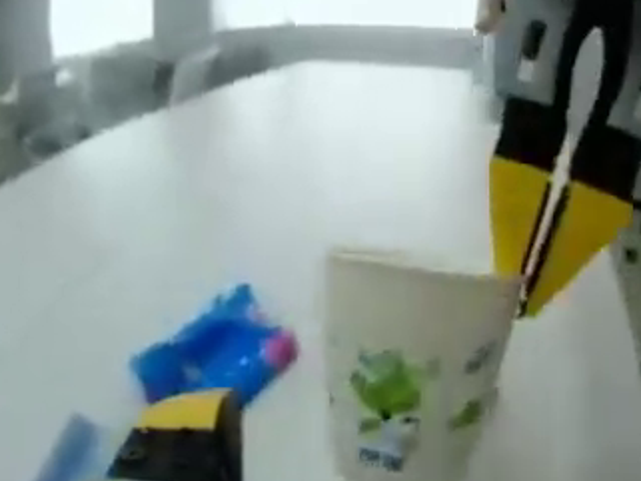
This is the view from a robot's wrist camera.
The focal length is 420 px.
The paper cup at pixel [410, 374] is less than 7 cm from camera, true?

Nope

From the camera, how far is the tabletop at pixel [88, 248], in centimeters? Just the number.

51.6

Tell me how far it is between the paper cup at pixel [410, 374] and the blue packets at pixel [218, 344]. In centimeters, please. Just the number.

24.1

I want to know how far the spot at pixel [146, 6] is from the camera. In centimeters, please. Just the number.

281.6

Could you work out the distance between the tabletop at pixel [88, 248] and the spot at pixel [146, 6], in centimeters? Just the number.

313.9

